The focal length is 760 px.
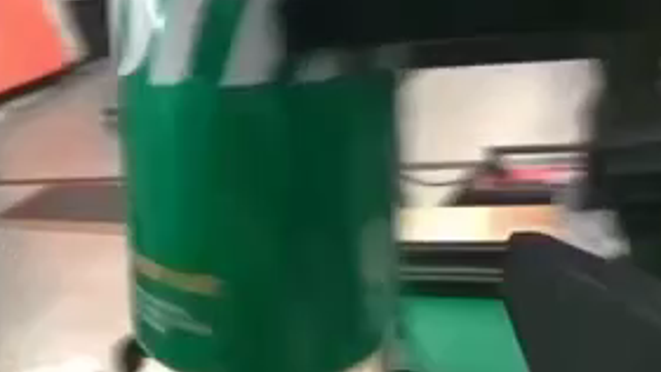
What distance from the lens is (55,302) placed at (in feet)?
9.10

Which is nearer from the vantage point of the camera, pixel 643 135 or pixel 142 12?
pixel 142 12

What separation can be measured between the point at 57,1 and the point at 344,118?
5.71 metres

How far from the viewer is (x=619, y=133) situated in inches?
24.33

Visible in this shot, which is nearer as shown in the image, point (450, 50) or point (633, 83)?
point (450, 50)

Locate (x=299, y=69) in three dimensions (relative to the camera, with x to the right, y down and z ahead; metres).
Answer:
(-0.006, -0.023, 0.150)

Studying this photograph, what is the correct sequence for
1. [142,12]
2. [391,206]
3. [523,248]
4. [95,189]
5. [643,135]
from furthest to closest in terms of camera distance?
[95,189], [643,135], [391,206], [142,12], [523,248]

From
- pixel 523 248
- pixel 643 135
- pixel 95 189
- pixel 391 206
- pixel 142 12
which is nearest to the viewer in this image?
pixel 523 248

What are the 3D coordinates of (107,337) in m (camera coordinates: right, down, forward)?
(-0.743, 0.507, 2.482)

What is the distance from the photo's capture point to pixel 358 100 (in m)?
0.16

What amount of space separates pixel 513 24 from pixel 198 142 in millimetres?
66

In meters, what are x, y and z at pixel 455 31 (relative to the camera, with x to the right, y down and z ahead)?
(0.023, -0.030, 0.154)

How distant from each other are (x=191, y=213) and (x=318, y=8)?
0.05m

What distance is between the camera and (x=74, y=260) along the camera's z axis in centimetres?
309.4

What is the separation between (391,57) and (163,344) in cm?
8.0

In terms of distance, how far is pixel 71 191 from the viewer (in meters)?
3.85

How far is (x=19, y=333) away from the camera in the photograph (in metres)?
2.62

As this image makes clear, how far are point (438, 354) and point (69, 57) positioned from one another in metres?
5.35

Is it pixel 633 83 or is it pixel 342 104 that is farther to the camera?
pixel 633 83

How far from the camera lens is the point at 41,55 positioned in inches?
209.07

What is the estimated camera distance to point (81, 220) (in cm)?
345.0

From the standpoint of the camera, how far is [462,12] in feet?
0.50

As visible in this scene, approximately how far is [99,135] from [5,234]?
4.113 feet
